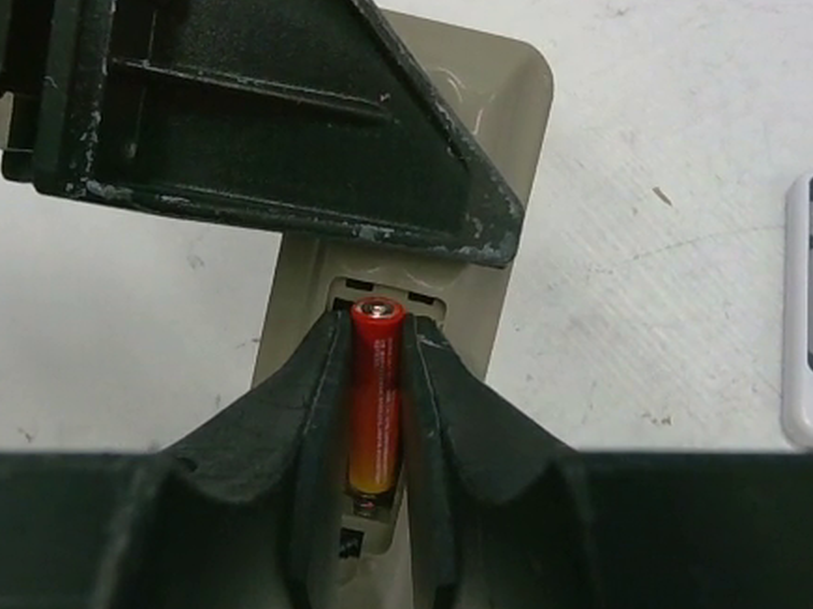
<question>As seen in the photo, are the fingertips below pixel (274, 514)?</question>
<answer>no</answer>
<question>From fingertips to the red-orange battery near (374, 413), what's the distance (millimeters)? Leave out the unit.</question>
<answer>16</answer>
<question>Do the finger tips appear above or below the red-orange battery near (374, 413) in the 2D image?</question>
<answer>above</answer>
